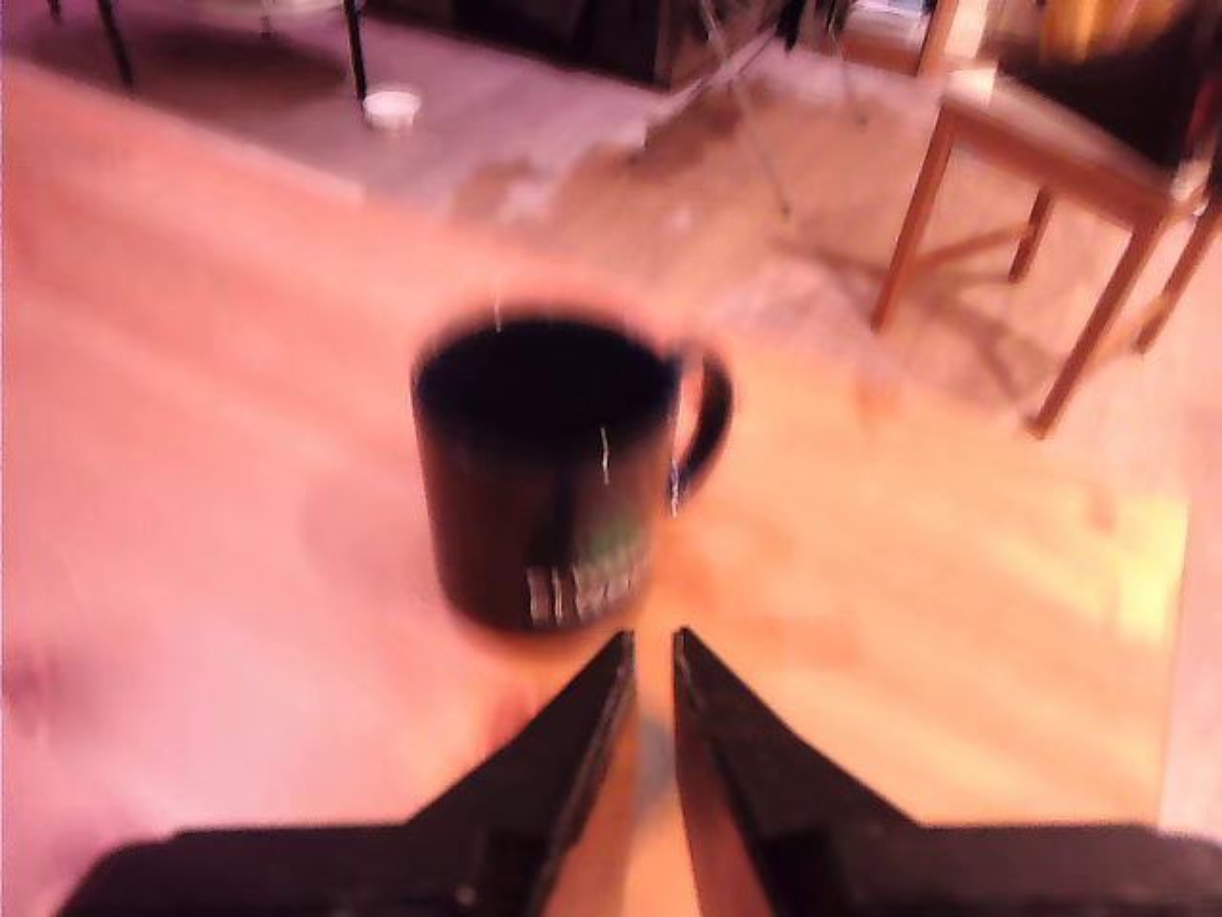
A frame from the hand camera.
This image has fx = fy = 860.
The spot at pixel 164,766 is 0 cm above the tabletop.
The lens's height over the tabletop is 26 cm.
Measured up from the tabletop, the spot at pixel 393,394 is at 0 cm.
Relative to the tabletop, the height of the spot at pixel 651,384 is 8 cm.
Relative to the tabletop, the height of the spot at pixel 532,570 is 5 cm.
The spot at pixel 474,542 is 6 cm above the tabletop.
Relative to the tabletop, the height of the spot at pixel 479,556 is 5 cm.
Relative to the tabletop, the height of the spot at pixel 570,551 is 6 cm.
